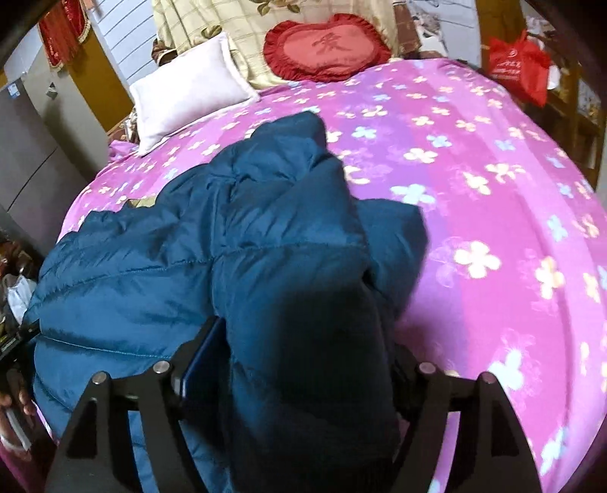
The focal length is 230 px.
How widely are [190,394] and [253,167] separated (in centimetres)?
12.8

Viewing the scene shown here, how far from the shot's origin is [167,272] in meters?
0.114

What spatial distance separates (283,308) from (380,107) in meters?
0.421

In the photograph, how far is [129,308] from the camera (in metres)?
0.107

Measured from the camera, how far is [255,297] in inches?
3.25

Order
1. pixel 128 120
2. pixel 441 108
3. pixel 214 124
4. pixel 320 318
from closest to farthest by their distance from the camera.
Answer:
pixel 320 318 < pixel 441 108 < pixel 214 124 < pixel 128 120

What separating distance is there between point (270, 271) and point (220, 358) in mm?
45

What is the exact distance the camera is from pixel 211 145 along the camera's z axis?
41.5 centimetres

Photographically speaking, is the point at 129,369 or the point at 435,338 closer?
the point at 129,369

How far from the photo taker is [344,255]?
0.080m

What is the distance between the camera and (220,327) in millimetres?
95

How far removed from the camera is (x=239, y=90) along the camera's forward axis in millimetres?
557

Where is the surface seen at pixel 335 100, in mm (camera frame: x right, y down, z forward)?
(87, -326, 392)

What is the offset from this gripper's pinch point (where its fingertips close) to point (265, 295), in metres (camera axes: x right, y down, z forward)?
(-0.011, -0.024, -0.048)

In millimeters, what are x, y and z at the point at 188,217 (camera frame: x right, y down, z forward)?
(-65, -26, 133)

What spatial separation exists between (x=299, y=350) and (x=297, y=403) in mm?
17

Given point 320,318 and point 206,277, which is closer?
point 320,318

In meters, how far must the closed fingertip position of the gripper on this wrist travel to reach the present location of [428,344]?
0.094

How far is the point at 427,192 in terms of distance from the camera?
0.203 meters

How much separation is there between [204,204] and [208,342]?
8.6 centimetres

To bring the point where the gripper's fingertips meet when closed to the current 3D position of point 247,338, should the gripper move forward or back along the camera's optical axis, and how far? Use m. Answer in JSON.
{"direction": "back", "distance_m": 0.052}

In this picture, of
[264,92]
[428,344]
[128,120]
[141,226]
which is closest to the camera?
[428,344]

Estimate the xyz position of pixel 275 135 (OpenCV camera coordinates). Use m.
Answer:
(-0.012, -0.084, 0.143)

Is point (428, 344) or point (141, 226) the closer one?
point (428, 344)

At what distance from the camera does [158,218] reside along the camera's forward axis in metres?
0.161

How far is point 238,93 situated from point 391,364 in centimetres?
75.2

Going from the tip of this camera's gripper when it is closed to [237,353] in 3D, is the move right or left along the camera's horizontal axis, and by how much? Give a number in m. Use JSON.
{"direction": "left", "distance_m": 0.022}
